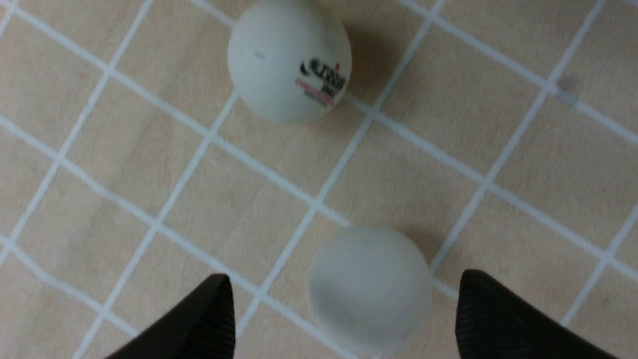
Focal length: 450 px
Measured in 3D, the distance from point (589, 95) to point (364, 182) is 8 centimeters.
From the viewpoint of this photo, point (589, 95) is 16 centimeters away.
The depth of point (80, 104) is 18 centimeters.
